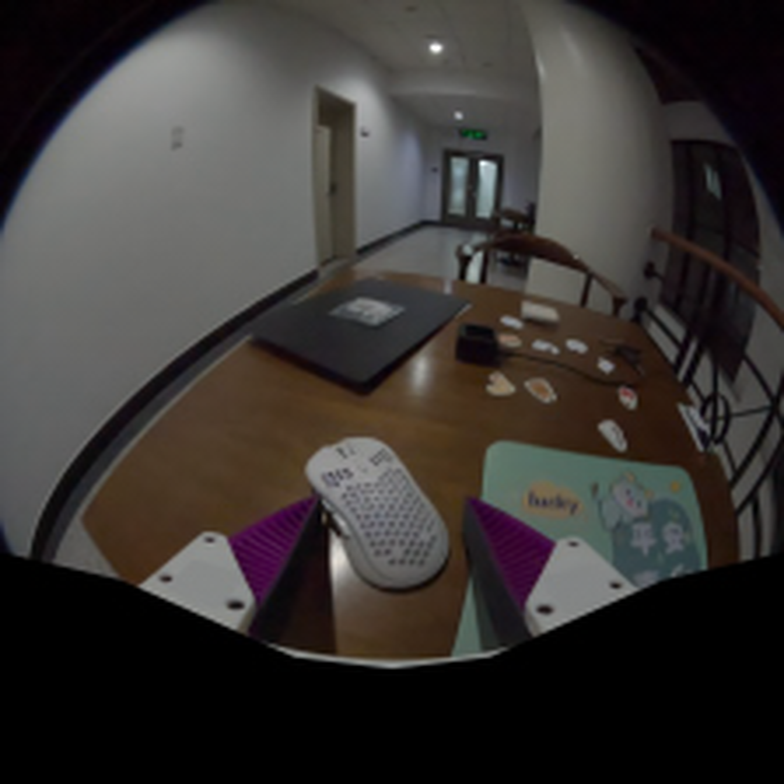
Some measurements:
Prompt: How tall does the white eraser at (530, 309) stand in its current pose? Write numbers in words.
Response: twenty millimetres

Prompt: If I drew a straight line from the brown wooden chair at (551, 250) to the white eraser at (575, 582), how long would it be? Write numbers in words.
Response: one thousand three hundred thirty-three millimetres

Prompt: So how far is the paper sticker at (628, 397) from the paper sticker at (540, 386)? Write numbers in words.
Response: one hundred forty-three millimetres

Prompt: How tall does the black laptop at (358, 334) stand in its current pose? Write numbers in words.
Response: seventeen millimetres

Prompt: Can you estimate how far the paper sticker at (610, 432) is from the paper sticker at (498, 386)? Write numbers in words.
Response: one hundred forty-four millimetres

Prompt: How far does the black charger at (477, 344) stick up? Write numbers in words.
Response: thirty-three millimetres

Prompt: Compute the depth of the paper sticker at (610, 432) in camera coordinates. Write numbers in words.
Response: two hundred seventy-two millimetres

